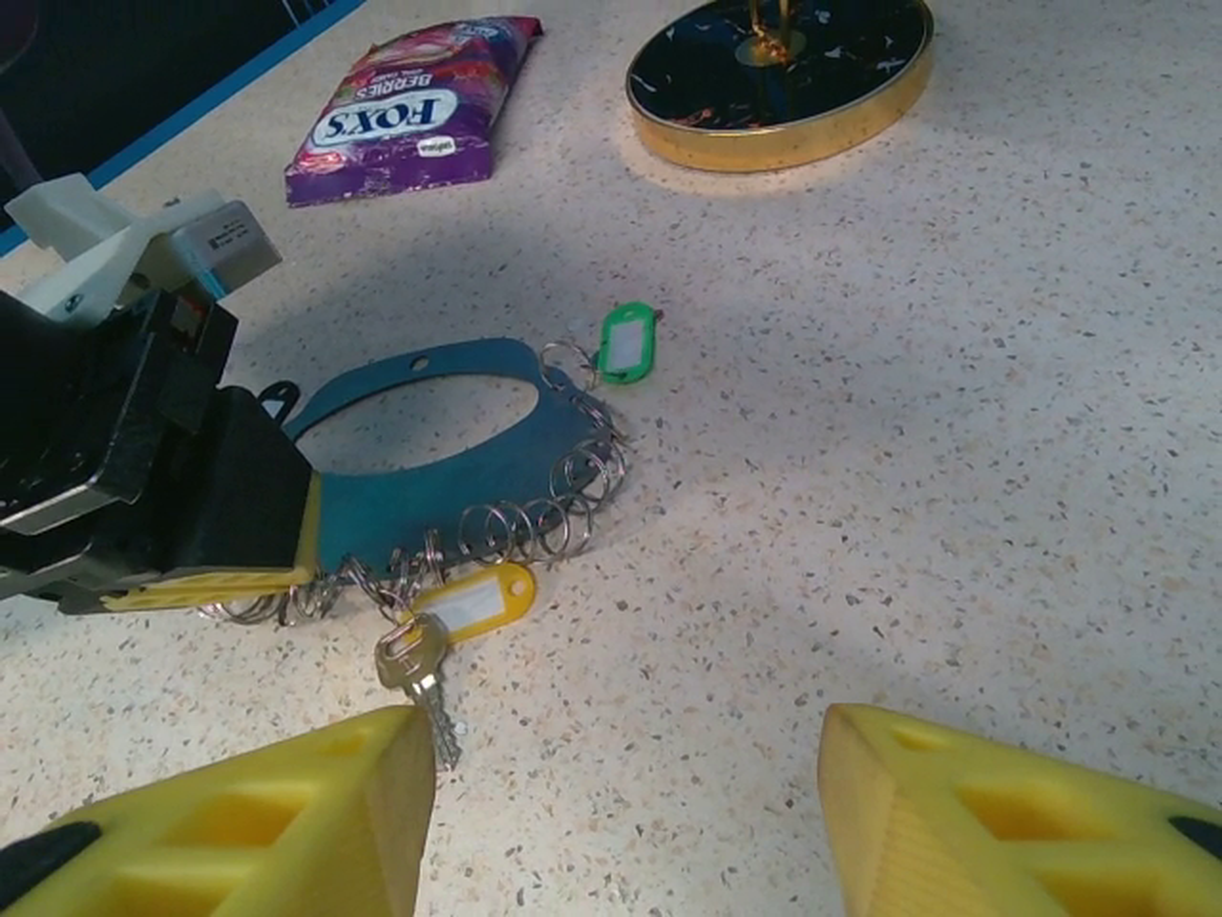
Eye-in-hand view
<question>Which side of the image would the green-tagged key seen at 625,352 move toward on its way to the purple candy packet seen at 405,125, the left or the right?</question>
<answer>Left</answer>
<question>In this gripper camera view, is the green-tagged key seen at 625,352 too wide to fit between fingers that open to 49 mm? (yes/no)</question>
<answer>No</answer>
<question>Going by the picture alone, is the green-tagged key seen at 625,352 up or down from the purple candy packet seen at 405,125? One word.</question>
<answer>Down</answer>
